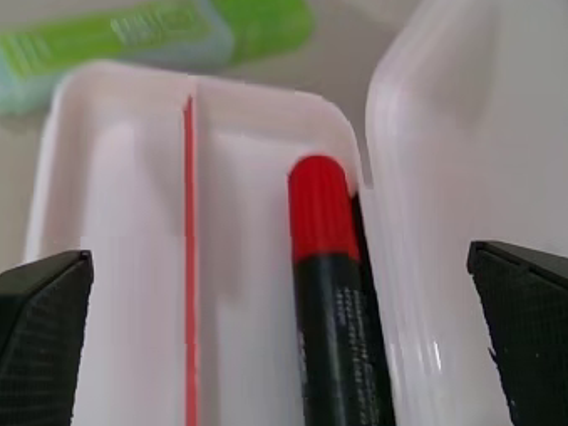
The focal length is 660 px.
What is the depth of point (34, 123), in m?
0.189
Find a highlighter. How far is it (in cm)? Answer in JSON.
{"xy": [149, 39], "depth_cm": 20.0}
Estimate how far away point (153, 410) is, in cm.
15.4
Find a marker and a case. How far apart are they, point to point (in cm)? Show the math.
Marker: pixel (351, 363), depth ≈ 15.5 cm
Case: pixel (459, 143), depth ≈ 15.7 cm
Gap across the image ≈ 5.8 cm
Depth gap = 15.7 - 15.5 = 0.2 cm
Straight-line distance = √(gap across the image² + depth gap²) = √(5.8² + 0.2²) = 5.8 cm
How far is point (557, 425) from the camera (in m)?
0.078
